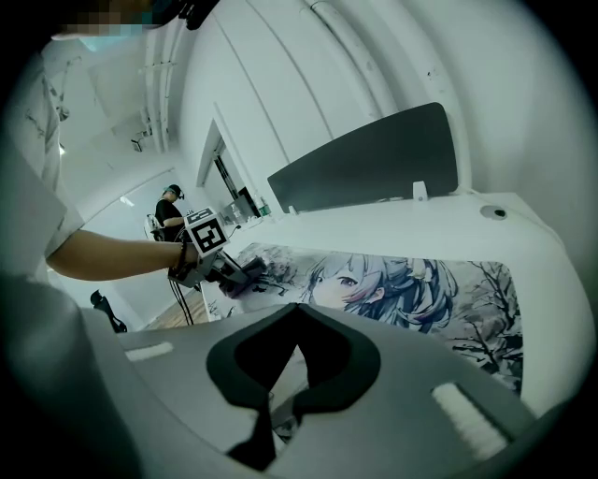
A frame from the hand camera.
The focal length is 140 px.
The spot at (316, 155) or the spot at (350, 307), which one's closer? That would be the spot at (350, 307).
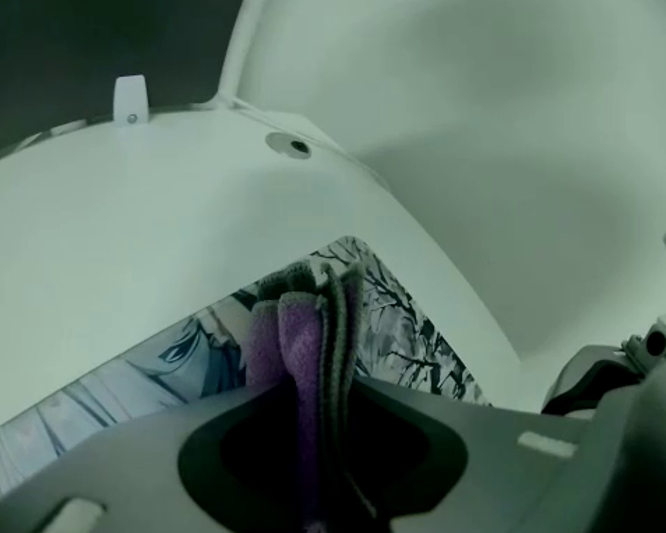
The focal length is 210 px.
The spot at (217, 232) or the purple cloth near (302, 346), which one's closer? That would be the purple cloth near (302, 346).
